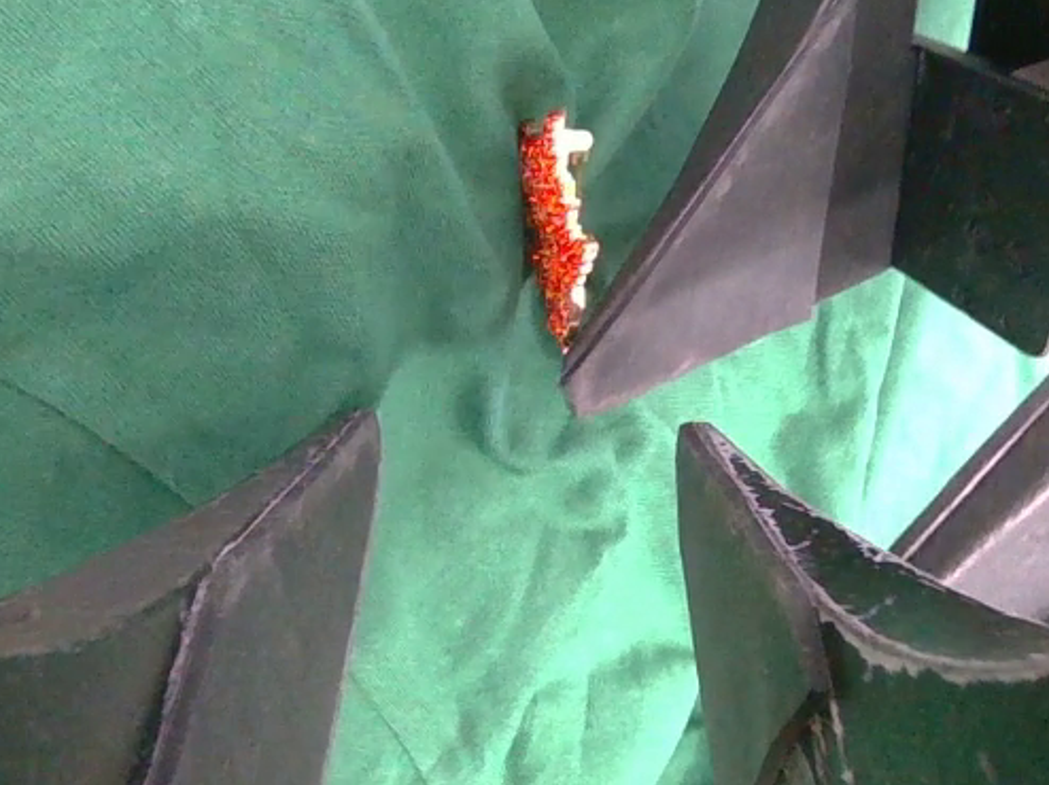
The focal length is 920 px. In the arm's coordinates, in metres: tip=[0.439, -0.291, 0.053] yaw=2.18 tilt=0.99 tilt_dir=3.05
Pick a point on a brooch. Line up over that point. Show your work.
Brooch: pixel (557, 221)
Going straight down, the gripper lands at: (400, 392)
Offset right in the picture ≈ 0.026 m
Offset up in the picture ≈ 0.032 m
Picture right, in the arm's axes = (cos(yaw), sin(yaw)) = (cos(2.18), sin(2.18)) = (-0.572, 0.820)
Picture up, in the arm's axes = (-sin(yaw), cos(yaw)) = (-0.820, -0.572)
Move = offset right × picture right + offset up × picture up = 0.026 × (-0.572, 0.820) + 0.032 × (-0.820, -0.572) = (-0.041, 0.003) m
Goal = tip + move = (0.439, -0.291) + (-0.041, 0.003) = (0.398, -0.288) m
Distance to move = √((-0.041)² + 0.003²) = 0.041 m
Lined up before the move (within 0.02 m)? 0.041 ≥ 0.02, so no
